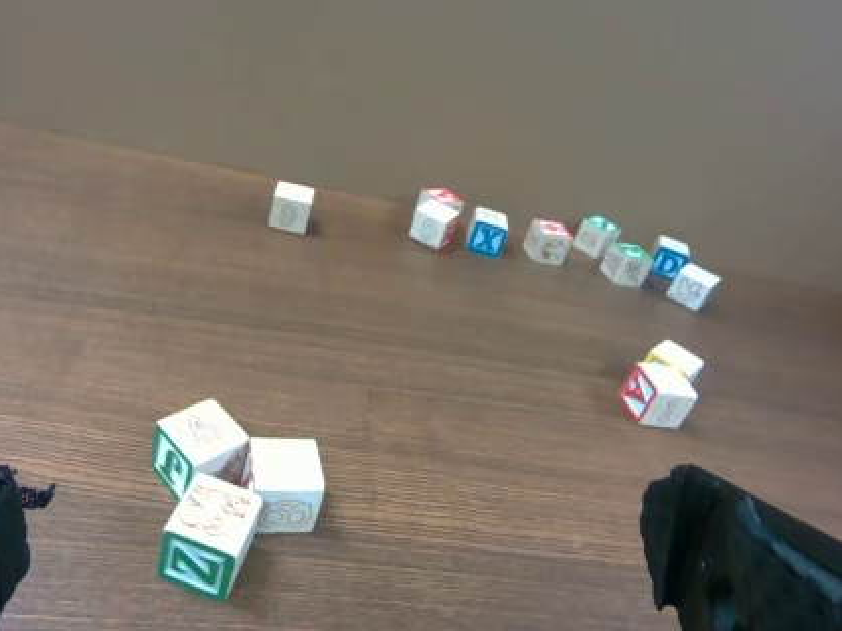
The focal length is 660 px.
### Is the lettered cube at (658, 397) rightward of where the gripper currently is?
yes

### Please say whether the pale cube at (294, 197) lies to the right of the robot's hand.
no

### After going 100 mm forward, am I still short of the lettered cube at (658, 397)?
yes

### How far must the jaws travel forward to reach the level of the pale cube at (294, 197)? Roughly is fine. Use a full sentence.
The along-axis distance from the fingertips to the pale cube at (294, 197) works out to 419 mm.

